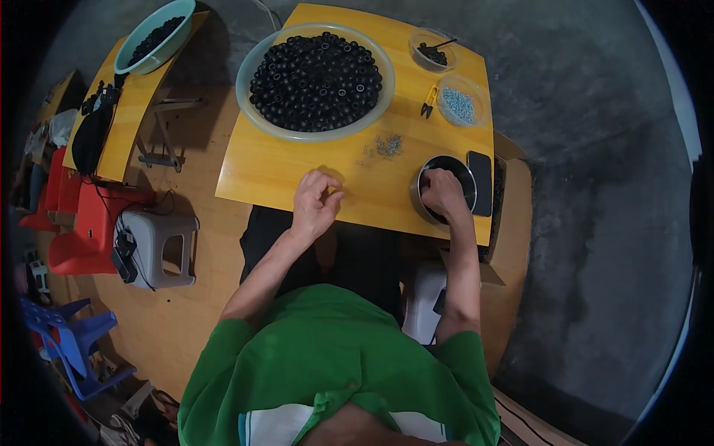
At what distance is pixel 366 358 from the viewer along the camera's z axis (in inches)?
8.62

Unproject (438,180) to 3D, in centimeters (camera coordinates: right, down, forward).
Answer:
(13.3, -5.3, 36.5)

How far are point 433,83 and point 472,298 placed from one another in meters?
0.477

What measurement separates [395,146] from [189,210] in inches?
34.23

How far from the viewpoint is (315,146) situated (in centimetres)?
41.8

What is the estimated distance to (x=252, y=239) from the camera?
516 millimetres

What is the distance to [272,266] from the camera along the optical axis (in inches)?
13.42

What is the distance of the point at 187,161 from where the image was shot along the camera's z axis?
82.2 cm

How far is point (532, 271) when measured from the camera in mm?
992

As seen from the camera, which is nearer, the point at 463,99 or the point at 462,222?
the point at 462,222

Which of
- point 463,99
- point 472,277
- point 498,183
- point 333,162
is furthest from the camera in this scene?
point 498,183

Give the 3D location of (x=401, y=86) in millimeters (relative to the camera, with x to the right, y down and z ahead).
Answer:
(96, -288, 461)

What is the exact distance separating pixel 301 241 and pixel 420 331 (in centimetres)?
50.3

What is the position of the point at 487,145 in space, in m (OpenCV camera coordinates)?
(0.317, -0.167, 0.486)

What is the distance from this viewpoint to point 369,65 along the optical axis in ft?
1.219

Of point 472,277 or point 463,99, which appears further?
point 463,99

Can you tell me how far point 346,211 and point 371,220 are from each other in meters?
0.050

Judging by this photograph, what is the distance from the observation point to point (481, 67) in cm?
51.3

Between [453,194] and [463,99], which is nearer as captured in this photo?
[453,194]

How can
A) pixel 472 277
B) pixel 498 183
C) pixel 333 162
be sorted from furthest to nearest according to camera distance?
pixel 498 183 → pixel 333 162 → pixel 472 277

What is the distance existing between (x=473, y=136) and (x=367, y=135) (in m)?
0.261

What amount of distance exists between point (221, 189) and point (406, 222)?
36.6 cm

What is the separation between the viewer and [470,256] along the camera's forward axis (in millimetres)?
335
